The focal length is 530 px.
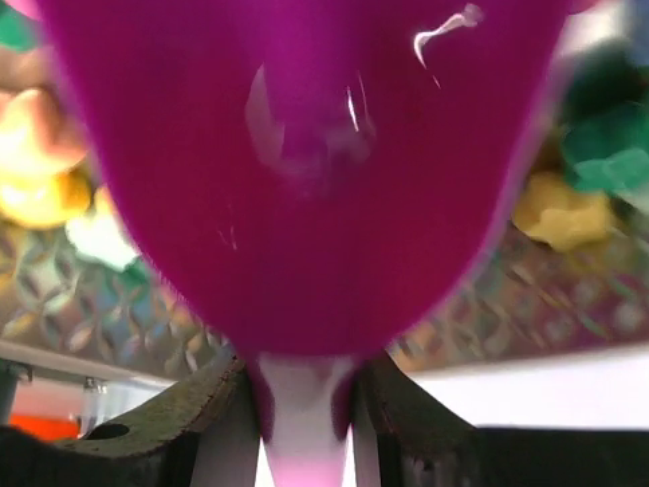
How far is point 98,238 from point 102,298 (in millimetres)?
26

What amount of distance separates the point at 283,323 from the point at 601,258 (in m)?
0.089

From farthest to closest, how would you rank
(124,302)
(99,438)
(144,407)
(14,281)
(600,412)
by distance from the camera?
(600,412) > (124,302) > (14,281) > (144,407) > (99,438)

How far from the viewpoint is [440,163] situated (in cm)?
10.3

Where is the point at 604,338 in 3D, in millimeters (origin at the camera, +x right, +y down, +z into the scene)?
(73, 25, 136)

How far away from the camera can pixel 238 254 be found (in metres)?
0.108

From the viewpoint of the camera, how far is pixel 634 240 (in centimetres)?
13.5

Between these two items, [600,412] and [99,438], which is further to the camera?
[600,412]

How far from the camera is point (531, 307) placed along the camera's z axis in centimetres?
15.0

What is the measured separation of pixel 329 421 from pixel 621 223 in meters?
0.088

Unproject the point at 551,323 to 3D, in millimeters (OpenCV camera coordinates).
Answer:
(63, 22, 145)

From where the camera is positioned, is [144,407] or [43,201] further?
[43,201]

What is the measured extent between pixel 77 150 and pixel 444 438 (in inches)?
3.75

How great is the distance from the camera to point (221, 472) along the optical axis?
0.080m

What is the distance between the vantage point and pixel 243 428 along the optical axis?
9.8 cm

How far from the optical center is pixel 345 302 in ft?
0.356

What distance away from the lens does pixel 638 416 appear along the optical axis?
0.346 meters

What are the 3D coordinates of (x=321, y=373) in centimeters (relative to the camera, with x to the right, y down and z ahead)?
(-0.1, 2.8, 11.1)

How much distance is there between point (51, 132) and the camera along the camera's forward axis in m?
0.110

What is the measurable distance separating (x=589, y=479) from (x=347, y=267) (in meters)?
0.079

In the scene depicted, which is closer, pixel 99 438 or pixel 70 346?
pixel 99 438

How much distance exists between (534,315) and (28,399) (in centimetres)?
51.7

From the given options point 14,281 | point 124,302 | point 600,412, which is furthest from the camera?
point 600,412
